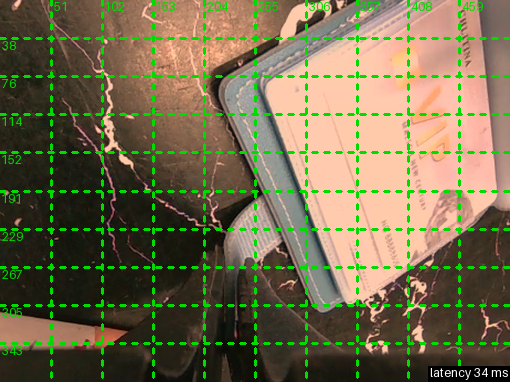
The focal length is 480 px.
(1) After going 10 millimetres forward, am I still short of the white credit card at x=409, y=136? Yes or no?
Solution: Yes
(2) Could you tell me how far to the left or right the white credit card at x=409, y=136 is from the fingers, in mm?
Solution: Right: 56 millimetres
